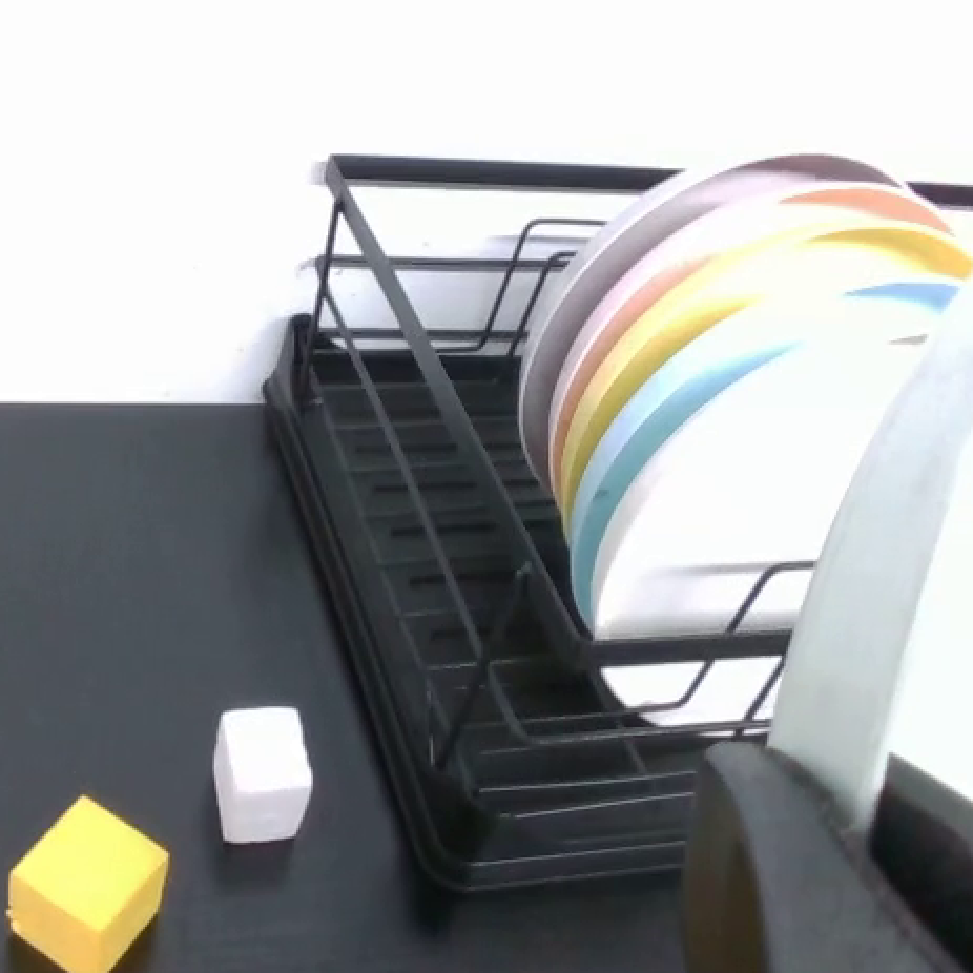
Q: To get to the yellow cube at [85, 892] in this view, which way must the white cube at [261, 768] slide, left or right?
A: left
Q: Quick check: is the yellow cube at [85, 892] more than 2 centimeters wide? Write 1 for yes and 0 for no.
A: 1
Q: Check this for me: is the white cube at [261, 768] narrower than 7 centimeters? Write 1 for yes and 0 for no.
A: 1
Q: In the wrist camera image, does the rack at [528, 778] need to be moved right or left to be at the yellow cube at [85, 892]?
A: left
